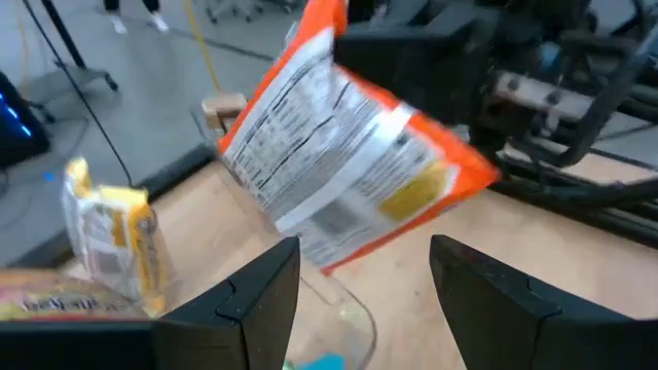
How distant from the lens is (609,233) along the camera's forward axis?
42.4cm

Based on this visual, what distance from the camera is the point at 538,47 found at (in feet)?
0.52

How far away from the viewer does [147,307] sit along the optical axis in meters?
0.34

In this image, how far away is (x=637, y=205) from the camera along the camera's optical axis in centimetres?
43.7

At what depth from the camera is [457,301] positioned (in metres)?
0.09

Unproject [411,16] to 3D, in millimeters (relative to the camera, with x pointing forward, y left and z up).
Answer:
(187, -45, 97)

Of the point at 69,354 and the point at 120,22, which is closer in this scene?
the point at 69,354

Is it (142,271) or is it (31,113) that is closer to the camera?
(142,271)

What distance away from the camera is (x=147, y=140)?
6.812ft

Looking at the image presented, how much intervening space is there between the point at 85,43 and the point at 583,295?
424.7 cm

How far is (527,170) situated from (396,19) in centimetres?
39.2

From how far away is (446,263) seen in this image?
93 mm

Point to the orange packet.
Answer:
(350,163)

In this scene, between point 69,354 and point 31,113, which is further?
point 31,113

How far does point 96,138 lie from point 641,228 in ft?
8.50

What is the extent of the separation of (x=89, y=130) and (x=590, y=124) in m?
2.71

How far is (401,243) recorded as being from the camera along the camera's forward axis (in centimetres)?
41.8

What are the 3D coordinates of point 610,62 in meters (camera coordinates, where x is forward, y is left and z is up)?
(0.144, -0.122, 0.055)
